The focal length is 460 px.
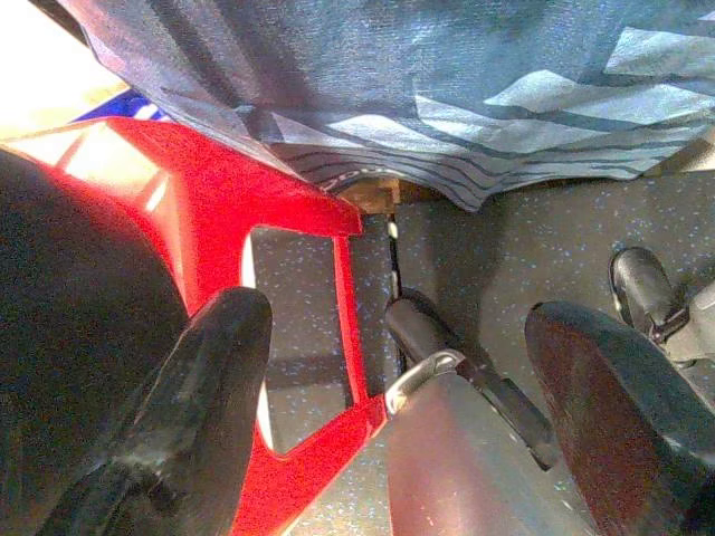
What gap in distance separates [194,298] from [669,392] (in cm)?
21.8

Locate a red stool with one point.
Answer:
(278, 222)

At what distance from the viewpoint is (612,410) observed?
69 mm

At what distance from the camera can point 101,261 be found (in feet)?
0.642

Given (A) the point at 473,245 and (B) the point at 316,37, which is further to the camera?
(A) the point at 473,245

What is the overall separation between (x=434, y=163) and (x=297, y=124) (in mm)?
139

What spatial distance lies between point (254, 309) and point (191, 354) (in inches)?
0.84

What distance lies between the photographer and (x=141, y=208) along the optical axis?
0.241m

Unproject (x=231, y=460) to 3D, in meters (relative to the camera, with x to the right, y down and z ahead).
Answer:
(-0.021, 0.031, 0.072)

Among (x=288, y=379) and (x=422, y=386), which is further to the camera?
(x=288, y=379)

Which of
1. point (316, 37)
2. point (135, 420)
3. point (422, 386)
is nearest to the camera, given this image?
point (135, 420)

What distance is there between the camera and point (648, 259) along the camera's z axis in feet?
1.950

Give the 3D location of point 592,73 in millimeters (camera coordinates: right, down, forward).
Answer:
(138, -115, 267)

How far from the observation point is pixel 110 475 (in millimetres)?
55

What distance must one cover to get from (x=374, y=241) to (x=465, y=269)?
13.5 centimetres

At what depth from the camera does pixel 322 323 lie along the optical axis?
24.98 inches

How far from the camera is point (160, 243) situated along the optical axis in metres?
0.238

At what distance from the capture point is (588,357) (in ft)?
0.247
